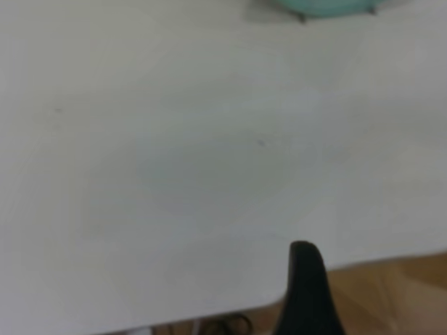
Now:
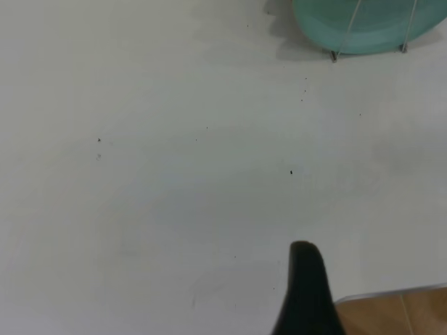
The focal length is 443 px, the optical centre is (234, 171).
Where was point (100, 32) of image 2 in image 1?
out of view
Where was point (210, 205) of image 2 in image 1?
[178, 174]
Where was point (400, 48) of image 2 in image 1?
[369, 10]
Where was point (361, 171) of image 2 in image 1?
[328, 138]
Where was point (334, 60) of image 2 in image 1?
[302, 22]
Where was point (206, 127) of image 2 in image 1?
[172, 94]
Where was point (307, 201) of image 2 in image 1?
[275, 169]
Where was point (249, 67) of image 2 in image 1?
[216, 29]
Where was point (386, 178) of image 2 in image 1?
[353, 145]
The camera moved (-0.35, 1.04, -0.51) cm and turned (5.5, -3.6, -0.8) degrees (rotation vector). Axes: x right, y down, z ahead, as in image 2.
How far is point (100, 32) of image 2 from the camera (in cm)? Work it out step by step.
Match in image 1: out of view, so can't triangulate
Depth ≈ 52.3 cm
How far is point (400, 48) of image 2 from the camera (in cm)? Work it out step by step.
Match in image 1: (369, 10)
Lens distortion: small
Corrected for the turn = (369, 10) rotated by (-5.5, 3.6, 0.8) degrees = (397, 56)
Parallax in y = 56 - 48 = 8 px, too small to triangulate
Depth ≈ 50.1 cm
